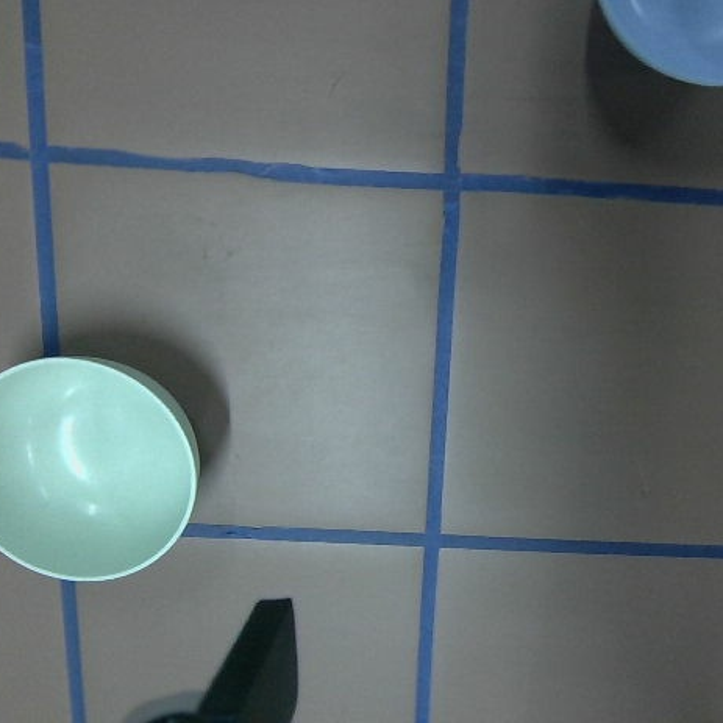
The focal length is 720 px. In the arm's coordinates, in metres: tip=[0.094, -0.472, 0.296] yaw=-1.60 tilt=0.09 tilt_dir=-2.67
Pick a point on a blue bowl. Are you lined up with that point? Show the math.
Blue bowl: at (706, 28)
Where the gripper would land: (458, 351)
Error right in the image ≈ 0.145 m
Error up in the image ≈ 0.186 m
Image right, in the arm's axes = (cos(yaw), sin(yaw)) = (cos(-1.60), sin(-1.60)) = (-0.029, -1.000)
Image up, in the arm's axes = (-sin(yaw), cos(yaw)) = (1.000, -0.029)
Move = error right × image right + error up × image up = 0.145 × (-0.029, -1.000) + 0.186 × (1.000, -0.029) = (0.182, -0.150) m
Target = tip + move = (0.094, -0.472) + (0.182, -0.150) = (0.276, -0.622) m
Length of the move = √(0.182² + (-0.150)²) = 0.236 m
Lined up (within 0.02 m)? 0.236 ≥ 0.02, so no
